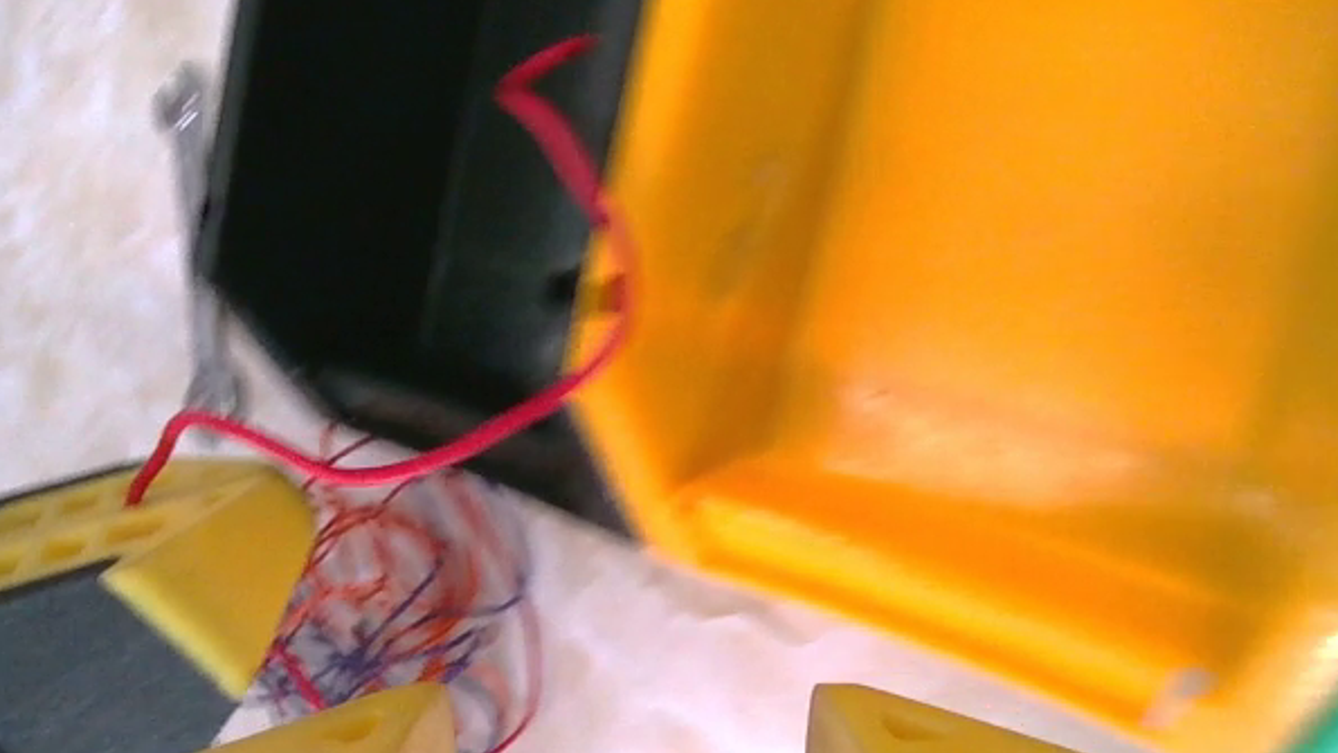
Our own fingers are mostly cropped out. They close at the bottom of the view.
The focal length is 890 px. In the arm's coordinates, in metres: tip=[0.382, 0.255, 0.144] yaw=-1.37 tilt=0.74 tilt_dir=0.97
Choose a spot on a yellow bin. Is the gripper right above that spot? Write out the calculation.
Yellow bin: at (977, 165)
Going straight down, the gripper lands at: (877, 600)
Error right in the image ≈ 0.014 m
Error up in the image ≈ 0.092 m
Image right, in the arm's axes = (cos(yaw), sin(yaw)) = (cos(-1.37), sin(-1.37)) = (0.199, -0.980)
Image up, in the arm's axes = (-sin(yaw), cos(yaw)) = (0.980, 0.199)
Move = error right × image right + error up × image up = 0.014 × (0.199, -0.980) + 0.092 × (0.980, 0.199) = (0.093, 0.005) m
Goal = tip + move = (0.382, 0.255) + (0.093, 0.005) = (0.475, 0.260) m
Length of the move = √(0.093² + 0.005²) = 0.093 m
Lined up (within 0.02 m)? 0.093 ≥ 0.02, so no
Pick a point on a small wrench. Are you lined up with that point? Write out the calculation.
Small wrench: at (217, 389)
Going straight down, the gripper lands at: (877, 600)
Error right in the image ≈ -0.259 m
Error up in the image ≈ 0.050 m
Image right, in the arm's axes = (cos(yaw), sin(yaw)) = (cos(-1.37), sin(-1.37)) = (0.199, -0.980)
Image up, in the arm's axes = (-sin(yaw), cos(yaw)) = (0.980, 0.199)
Move = error right × image right + error up × image up = -0.259 × (0.199, -0.980) + 0.050 × (0.980, 0.199) = (-0.003, 0.264) m
Goal = tip + move = (0.382, 0.255) + (-0.003, 0.264) = (0.379, 0.519) m
Length of the move = √((-0.003)² + 0.264²) = 0.264 m
Lined up (within 0.02 m)? 0.264 ≥ 0.02, so no
